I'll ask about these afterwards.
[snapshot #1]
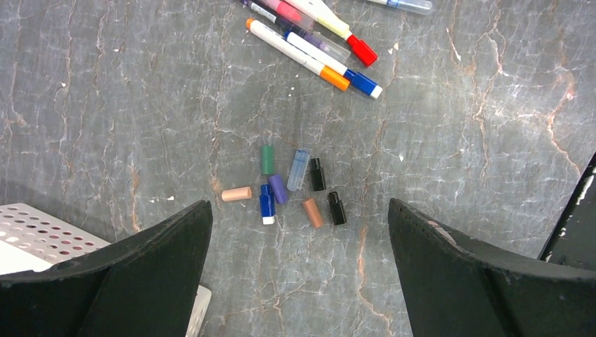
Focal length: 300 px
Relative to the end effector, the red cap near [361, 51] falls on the right.
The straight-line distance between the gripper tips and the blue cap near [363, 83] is 187 millimeters.
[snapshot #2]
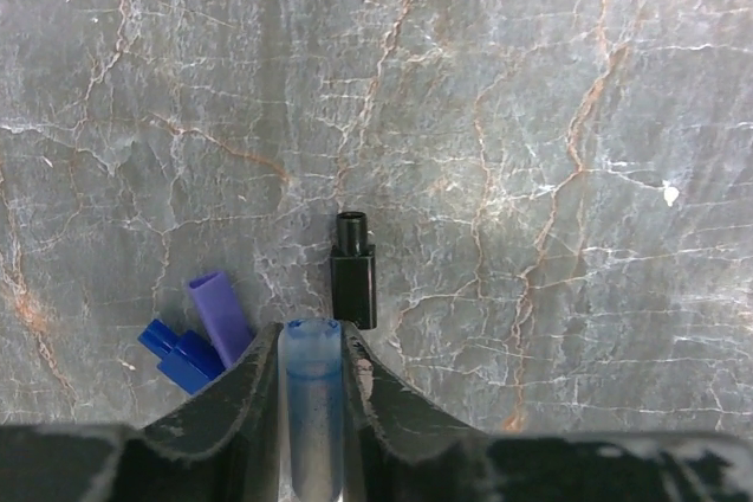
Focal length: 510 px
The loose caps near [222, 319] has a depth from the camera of 157 millimeters.
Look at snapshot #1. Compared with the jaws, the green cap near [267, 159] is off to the left.
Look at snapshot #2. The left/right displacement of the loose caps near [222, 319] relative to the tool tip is 27 millimeters to the left.
